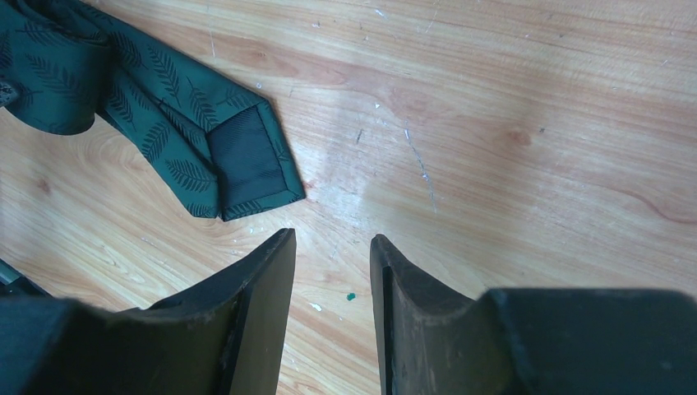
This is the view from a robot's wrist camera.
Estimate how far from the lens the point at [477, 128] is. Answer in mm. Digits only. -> 151
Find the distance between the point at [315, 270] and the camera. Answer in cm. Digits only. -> 20.2
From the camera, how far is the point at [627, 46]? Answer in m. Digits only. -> 0.124
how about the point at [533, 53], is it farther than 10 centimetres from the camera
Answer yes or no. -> Yes
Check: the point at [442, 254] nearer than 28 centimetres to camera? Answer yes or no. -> Yes
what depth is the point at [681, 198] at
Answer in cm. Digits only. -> 12.7
